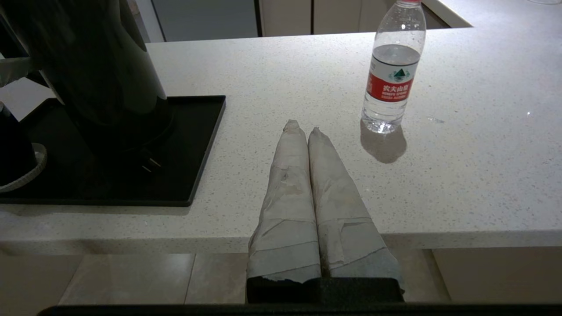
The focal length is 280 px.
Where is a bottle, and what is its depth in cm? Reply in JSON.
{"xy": [401, 32], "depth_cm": 33.6}
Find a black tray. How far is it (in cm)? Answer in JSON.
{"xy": [75, 181], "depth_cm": 39.6}
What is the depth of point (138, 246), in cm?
34.0
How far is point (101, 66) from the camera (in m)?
0.345
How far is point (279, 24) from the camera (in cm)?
165.9
